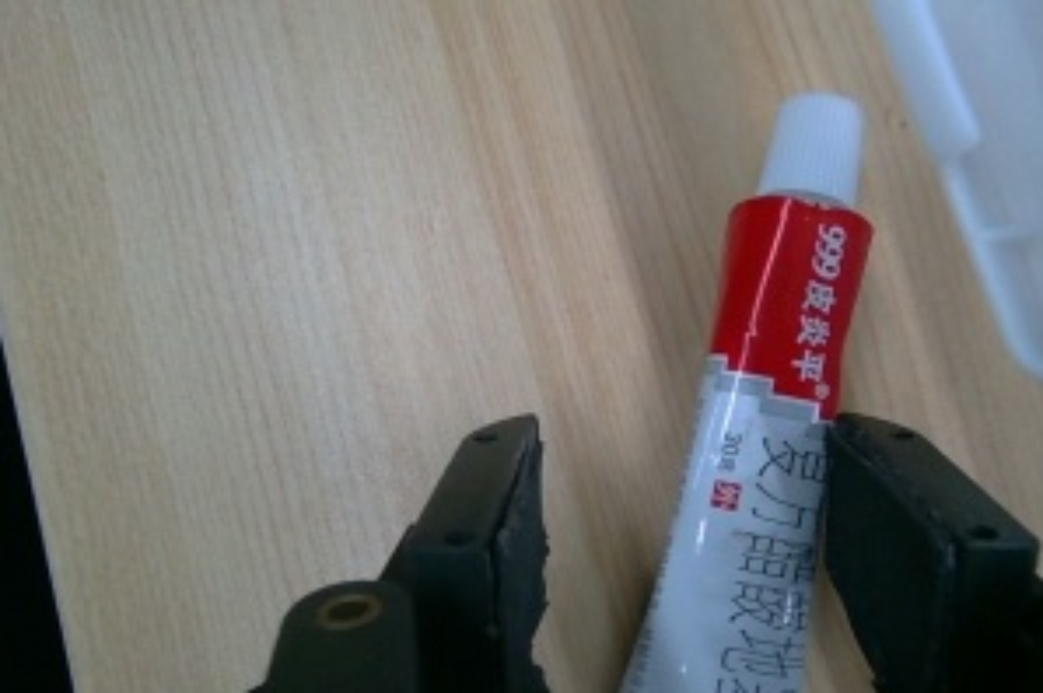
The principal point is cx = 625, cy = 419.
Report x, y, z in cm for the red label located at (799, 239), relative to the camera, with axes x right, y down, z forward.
(2.4, -2.5, 10.4)
